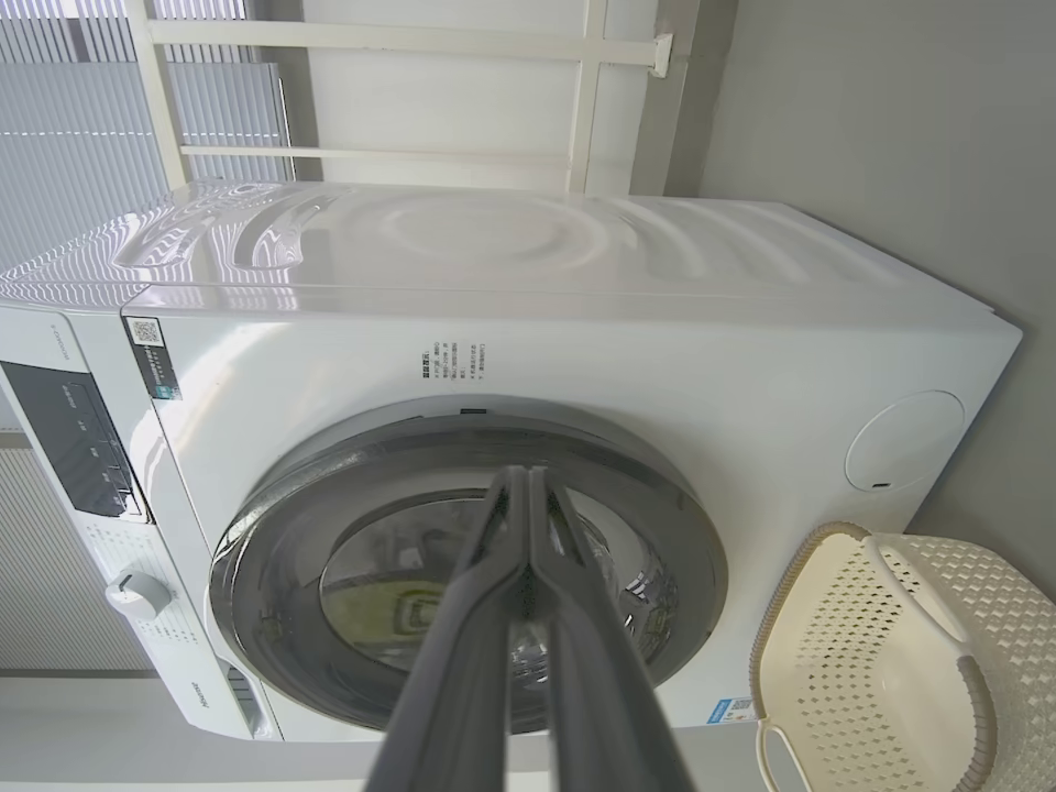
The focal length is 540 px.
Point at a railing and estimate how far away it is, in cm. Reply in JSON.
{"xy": [593, 51], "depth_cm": 98.6}
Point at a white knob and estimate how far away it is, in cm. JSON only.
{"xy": [139, 595], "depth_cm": 47.7}
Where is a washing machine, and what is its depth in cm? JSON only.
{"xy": [289, 353], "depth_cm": 37.3}
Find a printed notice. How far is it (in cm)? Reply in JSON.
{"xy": [451, 359], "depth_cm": 38.2}
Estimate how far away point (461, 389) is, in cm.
39.6
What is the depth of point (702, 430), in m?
0.427
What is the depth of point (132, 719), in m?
1.665
